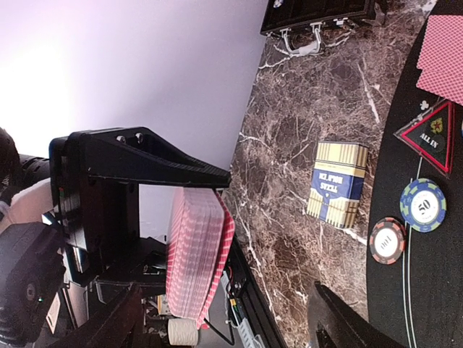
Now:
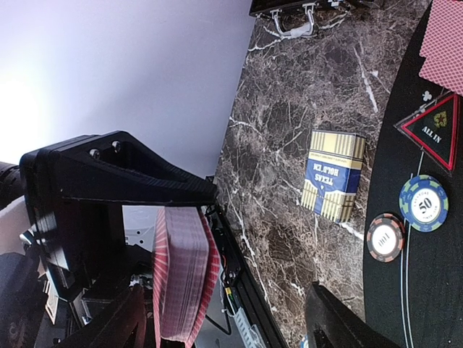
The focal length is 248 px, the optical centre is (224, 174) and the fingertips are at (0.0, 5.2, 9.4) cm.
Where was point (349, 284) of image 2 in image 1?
[352, 289]
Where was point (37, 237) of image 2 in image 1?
[58, 218]
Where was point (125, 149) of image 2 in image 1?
[147, 141]
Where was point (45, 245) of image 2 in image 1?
[65, 226]
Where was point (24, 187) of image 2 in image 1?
[52, 168]
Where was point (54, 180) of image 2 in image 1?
[83, 159]
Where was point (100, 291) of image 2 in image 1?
[114, 274]
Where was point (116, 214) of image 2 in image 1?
[134, 207]
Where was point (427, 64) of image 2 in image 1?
[424, 75]
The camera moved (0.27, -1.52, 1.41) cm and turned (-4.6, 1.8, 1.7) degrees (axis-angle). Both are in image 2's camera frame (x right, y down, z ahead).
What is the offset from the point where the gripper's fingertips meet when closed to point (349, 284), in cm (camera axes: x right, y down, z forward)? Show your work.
Same point in image 1: (352, 289)
Lens distortion: noticeable, but triangulation still works here
Corrected for the turn = (352, 289) rotated by (4.6, -1.8, -1.7) degrees = (341, 261)
Parallax in y = 261 - 284 = -23 px
Pixels from centre = 261 - 174 = 87 px
Depth = (focal length · move down - pixels from centre · move ahead) / parallax = (248 · (-1.52) - 87 · 1.41) / (-23) = (-376.96 - 122.67) / (-23) = -499.63 / (-23) = 21.7 cm
Right of the camera ≈ 12.8 cm
Down from the camera ≈ 11.3 cm
Offset = (right, down, depth) - fingertips = (12.8, 11.3, 21.7) - (0.0, 5.2, 9.4) = (12.8, 6.1, 12.3) cm
Between the fingers? no
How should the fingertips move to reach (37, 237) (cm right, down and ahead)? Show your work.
Same point in image 1: (58, 218)
Lens distortion: too large to triangulate
Depth by eye ≈ 11.0 cm
Right of the camera ≈ -10.7 cm
Down from the camera ≈ 3.6 cm
Offset = (right, down, depth) - fingertips = (-10.7, 3.6, 11.0) - (0.0, 5.2, 9.4) = (-10.7, -1.6, 1.6) cm
Between the fingers? no
